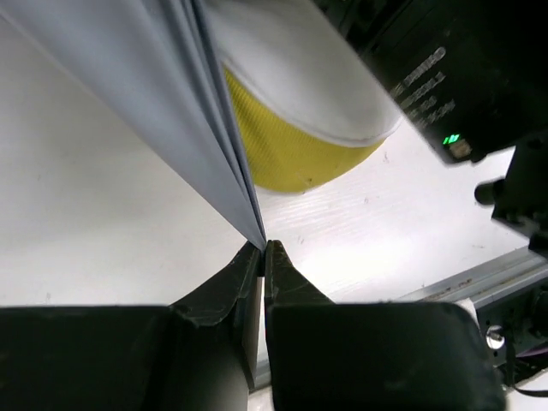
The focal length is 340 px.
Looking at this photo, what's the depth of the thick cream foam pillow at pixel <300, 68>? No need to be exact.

Approx. 0.13 metres

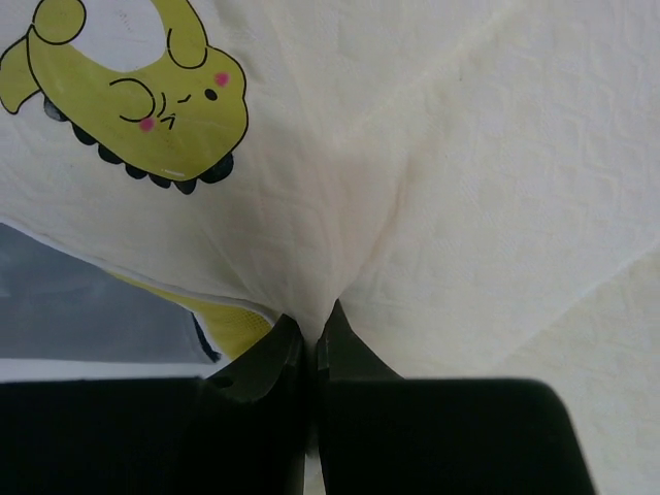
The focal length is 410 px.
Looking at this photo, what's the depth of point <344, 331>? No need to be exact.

Approx. 0.10 metres

